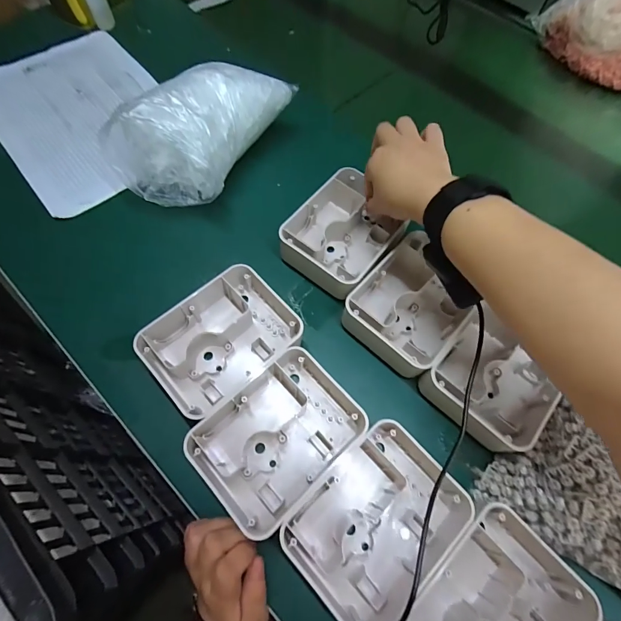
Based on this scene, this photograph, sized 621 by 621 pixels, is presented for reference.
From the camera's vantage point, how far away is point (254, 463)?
0.307 m

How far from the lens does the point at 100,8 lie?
0.518m

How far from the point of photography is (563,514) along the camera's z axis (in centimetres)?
26.7

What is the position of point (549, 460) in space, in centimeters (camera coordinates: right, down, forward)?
(19.2, 12.1, 28.4)

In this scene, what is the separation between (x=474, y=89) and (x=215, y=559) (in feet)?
2.245

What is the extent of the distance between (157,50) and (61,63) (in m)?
0.133

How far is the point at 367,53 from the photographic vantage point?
57.6 cm

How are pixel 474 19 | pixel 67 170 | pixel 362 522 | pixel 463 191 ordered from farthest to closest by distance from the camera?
pixel 474 19 → pixel 67 170 → pixel 362 522 → pixel 463 191

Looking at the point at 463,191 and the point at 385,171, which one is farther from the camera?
the point at 385,171

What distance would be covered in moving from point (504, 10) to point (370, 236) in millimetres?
561

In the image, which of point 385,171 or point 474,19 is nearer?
point 385,171

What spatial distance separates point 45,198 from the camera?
0.409 metres

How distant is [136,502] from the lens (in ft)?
1.481

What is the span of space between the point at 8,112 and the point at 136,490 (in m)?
0.523

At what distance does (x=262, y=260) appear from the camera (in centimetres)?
40.9

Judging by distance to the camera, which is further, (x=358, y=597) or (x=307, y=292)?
(x=307, y=292)

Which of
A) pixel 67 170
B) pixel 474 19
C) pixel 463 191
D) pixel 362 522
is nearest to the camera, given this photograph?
pixel 463 191

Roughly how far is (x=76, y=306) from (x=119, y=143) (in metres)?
0.175

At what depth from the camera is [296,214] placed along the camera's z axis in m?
0.371

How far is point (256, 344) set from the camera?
343 mm

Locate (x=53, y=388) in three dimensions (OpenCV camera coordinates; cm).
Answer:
(-37.5, 11.4, 51.6)

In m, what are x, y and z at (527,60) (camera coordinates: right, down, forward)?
(0.377, -0.434, 0.615)

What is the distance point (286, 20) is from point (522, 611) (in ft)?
2.671
